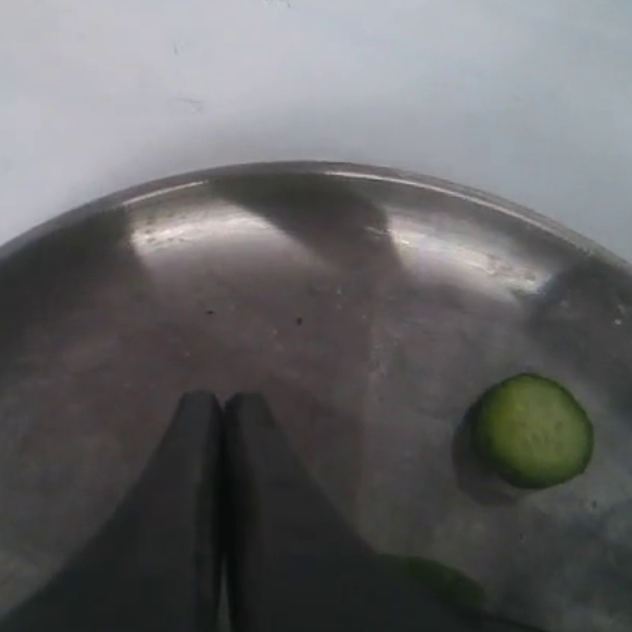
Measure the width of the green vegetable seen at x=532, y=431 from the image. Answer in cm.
about 2.7 cm
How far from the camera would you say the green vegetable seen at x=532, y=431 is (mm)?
about 180 mm
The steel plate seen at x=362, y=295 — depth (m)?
about 0.200 m
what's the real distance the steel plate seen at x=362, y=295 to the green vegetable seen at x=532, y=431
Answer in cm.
about 5.1 cm
